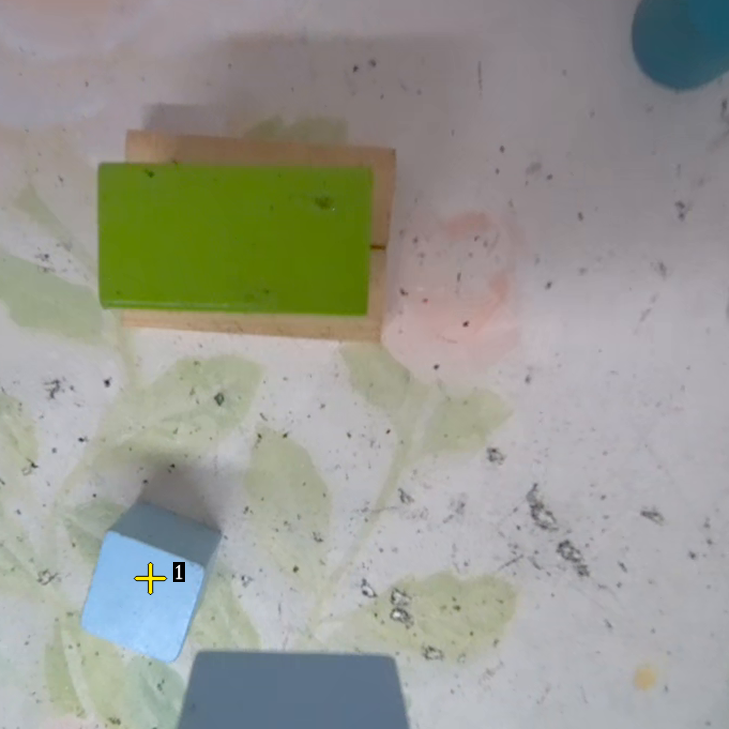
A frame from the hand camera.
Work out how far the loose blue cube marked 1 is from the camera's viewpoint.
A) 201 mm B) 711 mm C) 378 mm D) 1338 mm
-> A
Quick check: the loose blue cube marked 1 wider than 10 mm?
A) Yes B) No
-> A
